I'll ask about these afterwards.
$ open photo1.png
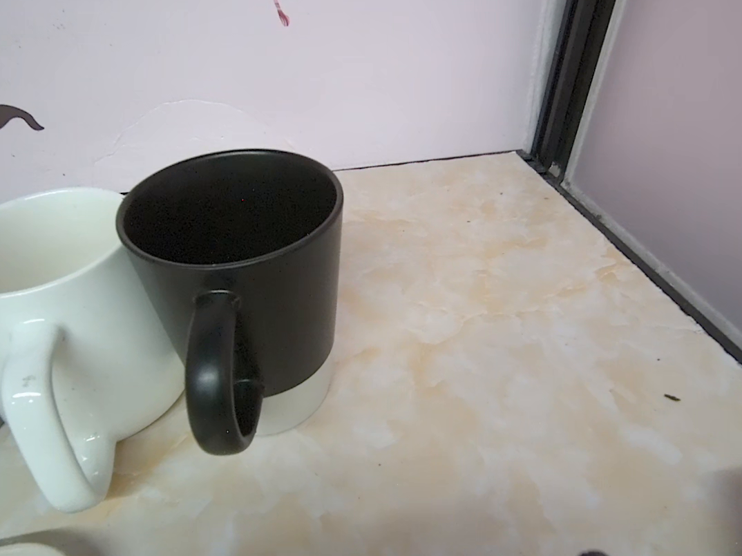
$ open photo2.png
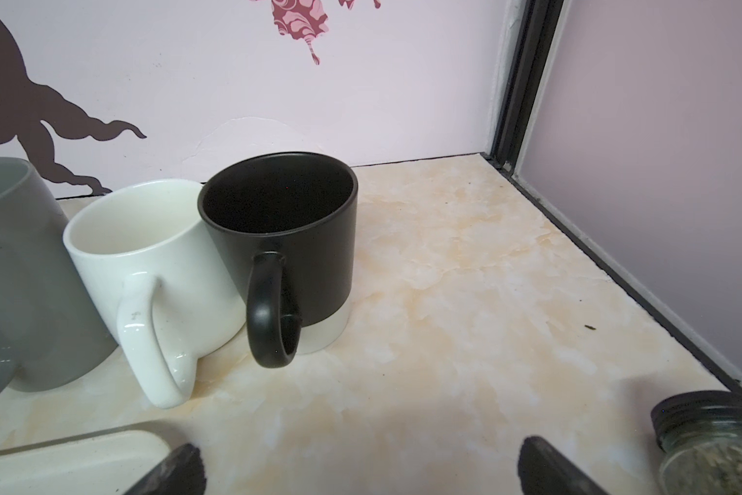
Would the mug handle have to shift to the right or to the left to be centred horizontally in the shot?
right
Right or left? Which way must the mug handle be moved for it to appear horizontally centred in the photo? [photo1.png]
right
